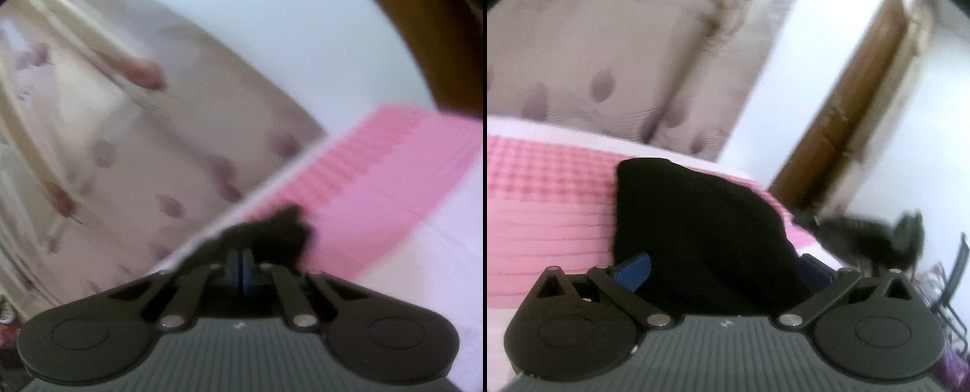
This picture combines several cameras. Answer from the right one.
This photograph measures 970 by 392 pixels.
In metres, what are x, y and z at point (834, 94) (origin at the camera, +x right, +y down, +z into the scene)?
(0.494, -0.490, 0.852)

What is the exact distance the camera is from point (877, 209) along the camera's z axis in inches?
51.75

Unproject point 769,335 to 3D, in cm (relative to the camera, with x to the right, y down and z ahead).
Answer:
(1.2, 3.6, 5.4)

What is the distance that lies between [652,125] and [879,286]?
20.63 inches

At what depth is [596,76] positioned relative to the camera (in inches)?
13.13

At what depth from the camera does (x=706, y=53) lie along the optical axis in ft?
1.375

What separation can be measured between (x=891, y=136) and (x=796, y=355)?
5.619 ft

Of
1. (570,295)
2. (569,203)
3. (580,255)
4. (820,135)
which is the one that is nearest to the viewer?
(570,295)

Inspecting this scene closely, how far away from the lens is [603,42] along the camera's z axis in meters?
0.296

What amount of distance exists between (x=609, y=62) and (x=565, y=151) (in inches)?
7.57

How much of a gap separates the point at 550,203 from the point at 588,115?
253 millimetres

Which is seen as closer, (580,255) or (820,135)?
(580,255)

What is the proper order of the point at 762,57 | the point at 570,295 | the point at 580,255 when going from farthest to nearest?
the point at 762,57, the point at 580,255, the point at 570,295

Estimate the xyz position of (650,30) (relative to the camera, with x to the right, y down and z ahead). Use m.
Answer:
(-0.147, -0.343, 0.332)

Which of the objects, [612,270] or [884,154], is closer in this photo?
[612,270]

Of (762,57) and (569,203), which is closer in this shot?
(569,203)

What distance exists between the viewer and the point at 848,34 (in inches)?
25.46

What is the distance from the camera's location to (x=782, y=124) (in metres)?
0.787

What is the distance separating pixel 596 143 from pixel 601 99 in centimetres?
9.1

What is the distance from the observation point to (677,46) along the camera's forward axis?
0.390 m

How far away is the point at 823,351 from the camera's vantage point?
0.045 meters

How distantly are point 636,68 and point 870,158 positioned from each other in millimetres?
1383

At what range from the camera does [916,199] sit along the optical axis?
115.3 cm
